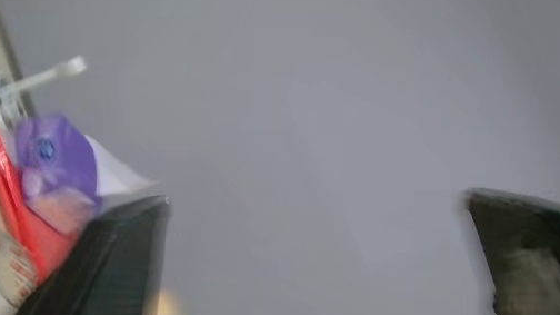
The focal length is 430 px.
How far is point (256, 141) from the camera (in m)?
0.816
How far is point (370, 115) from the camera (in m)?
0.839
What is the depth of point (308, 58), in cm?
84.7
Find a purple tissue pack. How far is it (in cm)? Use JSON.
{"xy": [56, 155], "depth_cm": 45.7}
